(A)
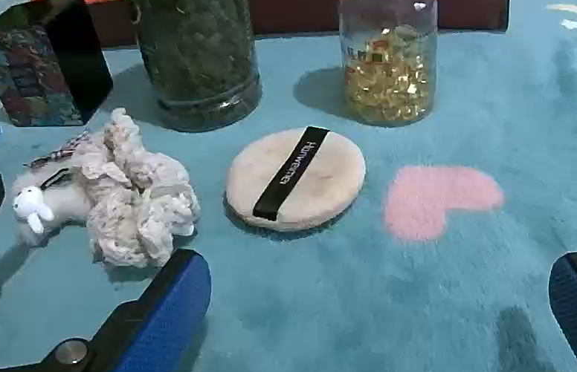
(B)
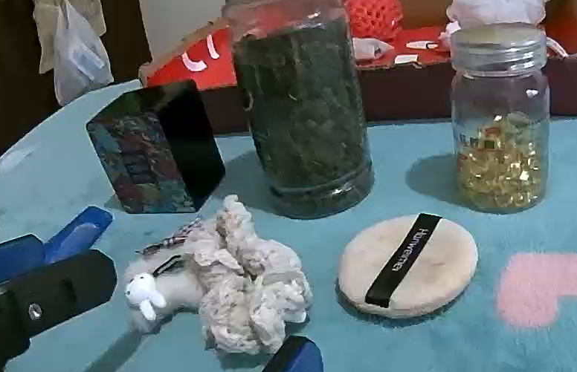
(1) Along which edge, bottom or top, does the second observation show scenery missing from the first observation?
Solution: top
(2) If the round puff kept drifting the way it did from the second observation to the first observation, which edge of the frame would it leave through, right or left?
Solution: left
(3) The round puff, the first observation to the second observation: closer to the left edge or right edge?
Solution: right edge
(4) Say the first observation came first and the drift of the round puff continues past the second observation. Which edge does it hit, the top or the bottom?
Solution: the bottom
